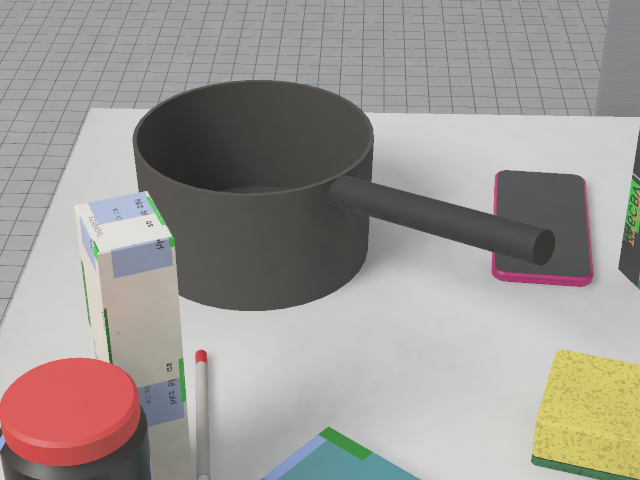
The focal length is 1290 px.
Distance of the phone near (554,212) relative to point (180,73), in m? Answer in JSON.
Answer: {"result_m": 2.408}
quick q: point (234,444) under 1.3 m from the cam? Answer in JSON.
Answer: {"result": true}
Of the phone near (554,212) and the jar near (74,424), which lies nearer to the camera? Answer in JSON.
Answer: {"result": "jar"}
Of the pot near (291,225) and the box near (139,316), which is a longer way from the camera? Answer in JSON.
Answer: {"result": "pot"}
